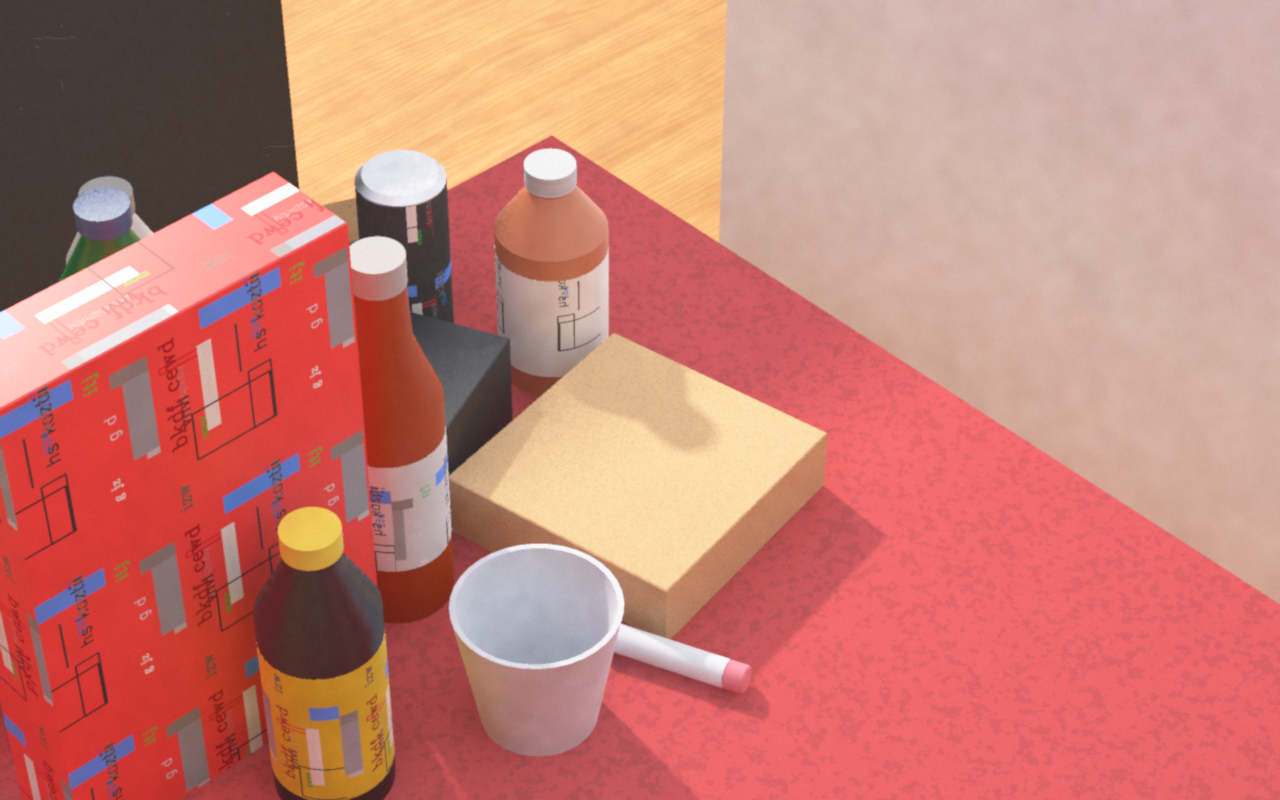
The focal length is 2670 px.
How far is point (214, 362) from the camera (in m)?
1.215
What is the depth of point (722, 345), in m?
1.634
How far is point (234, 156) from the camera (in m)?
2.060
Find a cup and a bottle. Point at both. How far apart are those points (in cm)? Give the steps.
Cup: at (537, 627), depth ≈ 141.1 cm
Bottle: at (401, 440), depth ≈ 136.8 cm
Gap in the image plane ≈ 12.1 cm
Depth gap = 141.1 - 136.8 = 4.3 cm
Straight-line distance = √(gap in the image plane² + depth gap²) = √(12.1² + 4.3²) = 12.8 cm
